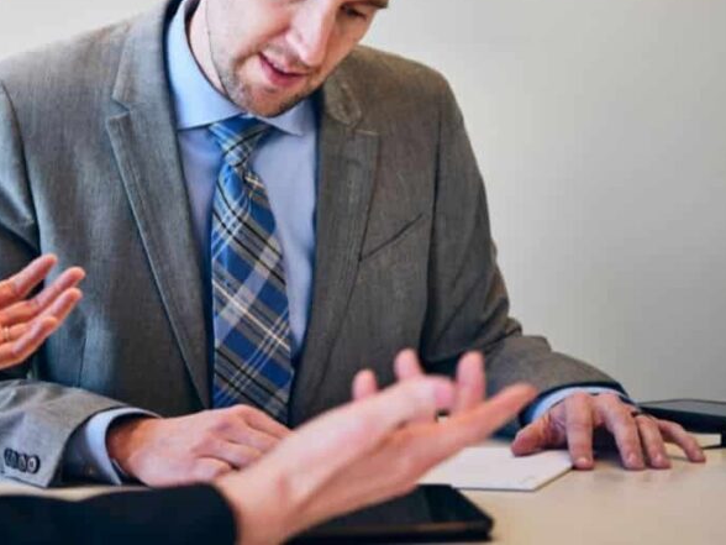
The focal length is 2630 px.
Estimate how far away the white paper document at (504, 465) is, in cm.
215.3
